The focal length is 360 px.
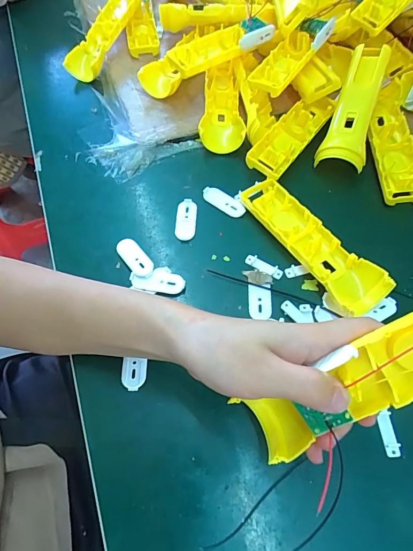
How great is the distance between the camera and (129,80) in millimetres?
473

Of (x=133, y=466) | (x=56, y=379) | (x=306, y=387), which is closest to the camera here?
(x=306, y=387)

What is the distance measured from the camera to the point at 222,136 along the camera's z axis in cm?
43.0

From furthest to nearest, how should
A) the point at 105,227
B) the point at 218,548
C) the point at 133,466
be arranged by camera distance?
the point at 105,227
the point at 133,466
the point at 218,548

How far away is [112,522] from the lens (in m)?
0.252

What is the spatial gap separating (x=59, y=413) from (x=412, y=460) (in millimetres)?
322

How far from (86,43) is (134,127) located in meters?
0.163

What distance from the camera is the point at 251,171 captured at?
391 millimetres

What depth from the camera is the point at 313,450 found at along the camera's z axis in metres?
0.225

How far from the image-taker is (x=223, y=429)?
0.279m

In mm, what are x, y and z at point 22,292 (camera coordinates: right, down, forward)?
(-143, 14, 281)

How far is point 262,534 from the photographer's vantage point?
0.247m

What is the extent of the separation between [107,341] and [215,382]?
90 millimetres

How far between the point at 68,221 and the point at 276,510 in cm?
31.9

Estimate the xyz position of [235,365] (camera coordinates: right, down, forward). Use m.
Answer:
(0.016, 0.050, 0.202)

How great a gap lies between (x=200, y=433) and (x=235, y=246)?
17.3cm

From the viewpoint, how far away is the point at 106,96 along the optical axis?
0.473 m

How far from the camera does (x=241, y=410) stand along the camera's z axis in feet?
0.926

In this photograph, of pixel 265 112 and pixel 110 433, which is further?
pixel 265 112

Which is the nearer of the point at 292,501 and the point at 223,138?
the point at 292,501

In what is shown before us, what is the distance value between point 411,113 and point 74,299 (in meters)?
0.427

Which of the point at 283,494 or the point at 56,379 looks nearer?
the point at 283,494

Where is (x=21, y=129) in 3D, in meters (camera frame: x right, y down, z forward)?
(-0.372, -0.293, 0.726)
